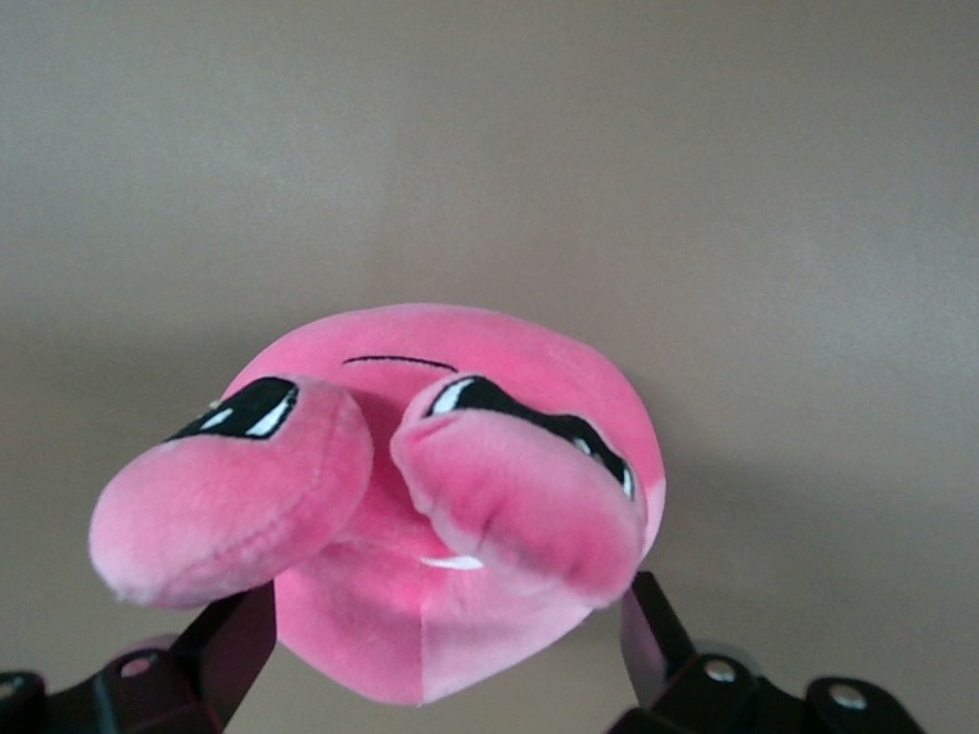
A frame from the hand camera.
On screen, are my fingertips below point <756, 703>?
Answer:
No.
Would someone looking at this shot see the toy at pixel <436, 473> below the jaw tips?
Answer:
No.
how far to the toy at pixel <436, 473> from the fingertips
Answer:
2.4 in.
